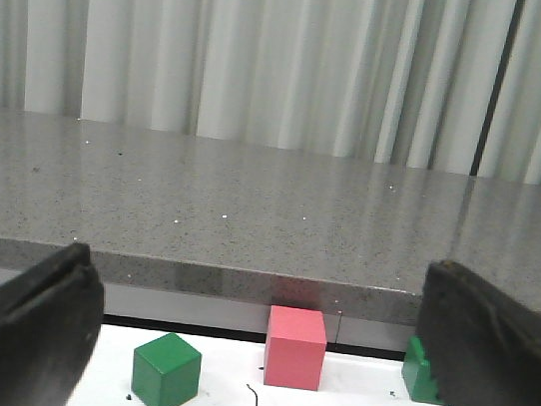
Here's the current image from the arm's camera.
(1) delta depth the spot at 114,35 vs the spot at 133,326? A rough figure will do. Reply in plain English.
Solution: My estimate is 19 inches.
(2) What's the length of the vector from the spot at 230,144 to the spot at 405,268? A rough figure will do. Reply in plain English.
Solution: Somewhere around 24 inches.
(3) Where along the depth axis is the spot at 288,225, counting from the camera? A rough figure will do. Reply in plain English.
Solution: Roughly 28 inches.
(4) Okay, the spot at 405,268 versus the spot at 287,81: which one's closer to the camera? Reply in plain English.
Solution: It's the spot at 405,268.
(5) distance the spot at 133,326 and the spot at 114,35
A rough figure will do. Reply in plain English.
Solution: roughly 29 inches
